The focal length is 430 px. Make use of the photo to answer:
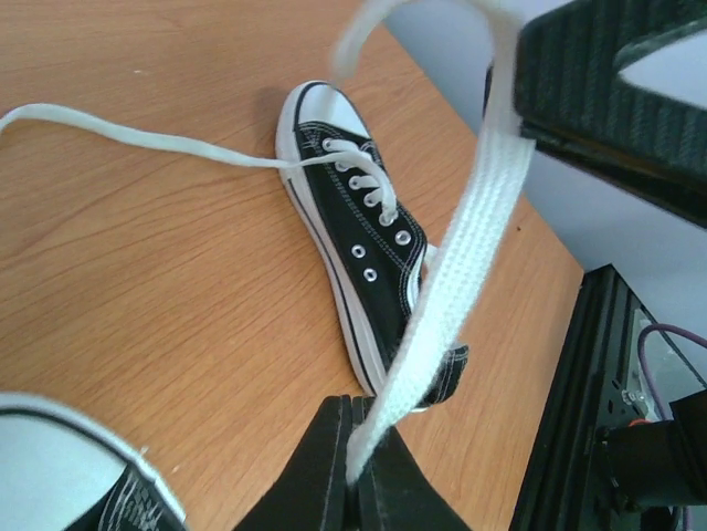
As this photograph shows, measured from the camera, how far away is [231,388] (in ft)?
0.752

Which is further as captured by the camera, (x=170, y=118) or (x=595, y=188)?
(x=595, y=188)

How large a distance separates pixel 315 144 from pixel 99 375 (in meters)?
0.195

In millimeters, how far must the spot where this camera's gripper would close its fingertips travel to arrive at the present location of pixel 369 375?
172

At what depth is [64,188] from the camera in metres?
0.226

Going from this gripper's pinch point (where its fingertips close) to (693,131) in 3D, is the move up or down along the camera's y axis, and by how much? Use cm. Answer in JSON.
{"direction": "up", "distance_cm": 5.4}

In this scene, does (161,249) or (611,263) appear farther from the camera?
(611,263)

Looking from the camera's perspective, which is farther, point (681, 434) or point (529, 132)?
point (681, 434)

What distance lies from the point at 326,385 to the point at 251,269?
85 millimetres

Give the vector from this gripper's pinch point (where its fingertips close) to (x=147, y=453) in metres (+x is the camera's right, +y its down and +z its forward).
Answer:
(-0.092, 0.050, 0.099)

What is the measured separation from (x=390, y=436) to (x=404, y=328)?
20.2 centimetres

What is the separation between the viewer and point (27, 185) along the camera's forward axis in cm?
21.6

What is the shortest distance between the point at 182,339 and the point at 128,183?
0.319 feet

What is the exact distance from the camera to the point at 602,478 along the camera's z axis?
35.7 centimetres

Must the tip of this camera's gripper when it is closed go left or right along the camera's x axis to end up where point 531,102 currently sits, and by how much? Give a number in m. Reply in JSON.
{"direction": "right", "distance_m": 0.028}

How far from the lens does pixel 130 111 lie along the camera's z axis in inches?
10.66

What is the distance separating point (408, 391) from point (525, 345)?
1.193 ft

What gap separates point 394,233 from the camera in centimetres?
29.3

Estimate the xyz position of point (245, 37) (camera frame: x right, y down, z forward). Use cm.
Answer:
(-9.0, -19.9, 37.1)

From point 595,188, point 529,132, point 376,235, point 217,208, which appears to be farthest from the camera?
point 595,188

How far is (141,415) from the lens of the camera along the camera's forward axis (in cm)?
20.0

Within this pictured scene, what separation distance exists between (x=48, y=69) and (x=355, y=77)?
27.8 cm

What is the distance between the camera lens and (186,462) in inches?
7.93

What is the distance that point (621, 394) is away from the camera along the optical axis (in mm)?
447

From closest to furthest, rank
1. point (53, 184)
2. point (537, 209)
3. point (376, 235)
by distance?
point (53, 184) → point (376, 235) → point (537, 209)

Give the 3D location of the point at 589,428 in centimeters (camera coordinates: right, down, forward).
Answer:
(21.8, 14.6, 38.9)

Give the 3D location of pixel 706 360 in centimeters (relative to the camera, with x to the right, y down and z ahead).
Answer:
(50.5, 13.0, 60.4)
